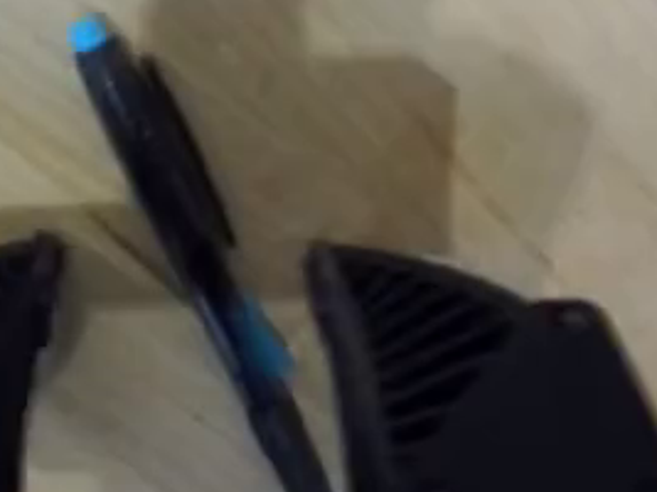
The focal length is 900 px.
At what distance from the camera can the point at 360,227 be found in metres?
0.210

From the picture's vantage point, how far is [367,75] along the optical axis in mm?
197

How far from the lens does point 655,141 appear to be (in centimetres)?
21.7

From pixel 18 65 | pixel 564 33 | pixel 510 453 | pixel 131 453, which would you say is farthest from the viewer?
pixel 131 453

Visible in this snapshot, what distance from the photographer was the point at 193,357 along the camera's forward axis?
0.216 m

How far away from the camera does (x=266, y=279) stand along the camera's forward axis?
8.31 inches

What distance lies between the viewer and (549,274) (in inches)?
8.87

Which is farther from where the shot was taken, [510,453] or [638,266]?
[638,266]

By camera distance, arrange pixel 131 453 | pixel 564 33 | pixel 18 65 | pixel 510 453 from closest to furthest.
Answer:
pixel 510 453
pixel 18 65
pixel 564 33
pixel 131 453

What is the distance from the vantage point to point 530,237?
0.722ft

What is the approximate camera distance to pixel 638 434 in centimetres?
13.2

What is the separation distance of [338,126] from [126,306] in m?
0.064

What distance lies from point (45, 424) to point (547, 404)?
12.8cm

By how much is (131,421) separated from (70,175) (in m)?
0.065

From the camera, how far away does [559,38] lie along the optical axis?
0.663 ft

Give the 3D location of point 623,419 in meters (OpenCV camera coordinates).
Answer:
(0.040, 0.024, 0.135)

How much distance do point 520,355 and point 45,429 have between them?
12.3 cm

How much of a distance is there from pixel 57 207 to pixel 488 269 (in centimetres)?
10.1

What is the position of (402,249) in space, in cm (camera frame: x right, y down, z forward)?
(1.6, 0.1, 21.5)

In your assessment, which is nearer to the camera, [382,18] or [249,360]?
[382,18]

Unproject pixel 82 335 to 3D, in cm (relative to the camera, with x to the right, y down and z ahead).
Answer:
(-5.8, 2.1, 20.8)

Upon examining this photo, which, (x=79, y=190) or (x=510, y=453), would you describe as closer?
(x=510, y=453)

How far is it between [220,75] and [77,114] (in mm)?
32
